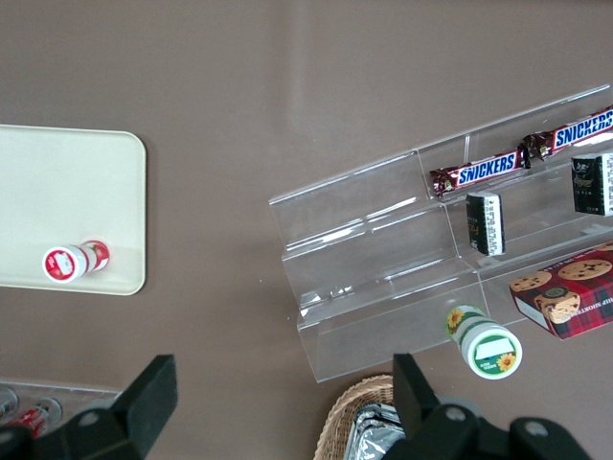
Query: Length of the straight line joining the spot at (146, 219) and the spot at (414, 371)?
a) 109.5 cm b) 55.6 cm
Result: b
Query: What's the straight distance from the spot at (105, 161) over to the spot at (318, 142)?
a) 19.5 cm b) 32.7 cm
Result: b
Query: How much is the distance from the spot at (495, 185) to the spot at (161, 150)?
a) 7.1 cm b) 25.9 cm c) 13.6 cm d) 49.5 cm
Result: d
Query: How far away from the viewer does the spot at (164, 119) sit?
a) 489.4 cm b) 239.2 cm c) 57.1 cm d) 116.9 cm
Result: c
